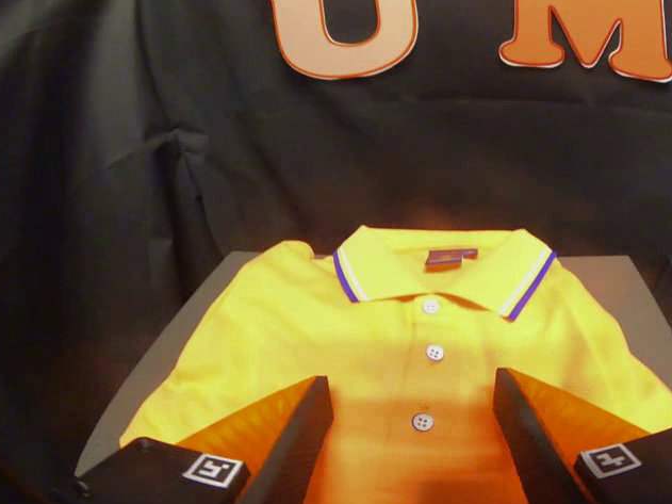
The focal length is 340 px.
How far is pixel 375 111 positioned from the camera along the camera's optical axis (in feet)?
1.966

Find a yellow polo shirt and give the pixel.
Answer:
[400,346]

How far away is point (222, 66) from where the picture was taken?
2.026 feet

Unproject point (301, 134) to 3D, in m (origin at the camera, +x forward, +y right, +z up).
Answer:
(0.679, -0.080, 0.277)

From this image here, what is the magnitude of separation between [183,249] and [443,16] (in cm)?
85.1

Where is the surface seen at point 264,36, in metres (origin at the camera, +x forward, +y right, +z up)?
(0.554, -0.176, 0.488)

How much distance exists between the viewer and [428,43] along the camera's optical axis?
48.2 centimetres

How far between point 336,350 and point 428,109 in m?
0.546

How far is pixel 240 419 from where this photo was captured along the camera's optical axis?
0.367 feet

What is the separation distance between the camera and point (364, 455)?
5.16 inches

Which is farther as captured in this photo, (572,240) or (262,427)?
(572,240)

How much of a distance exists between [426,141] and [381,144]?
89 mm

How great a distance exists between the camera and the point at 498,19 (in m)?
0.410

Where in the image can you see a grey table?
(625, 277)

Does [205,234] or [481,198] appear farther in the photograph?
[205,234]

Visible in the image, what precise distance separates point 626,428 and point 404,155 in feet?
2.105

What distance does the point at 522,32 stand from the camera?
1.346ft

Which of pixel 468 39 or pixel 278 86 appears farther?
pixel 278 86

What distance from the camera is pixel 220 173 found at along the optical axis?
2.584 ft
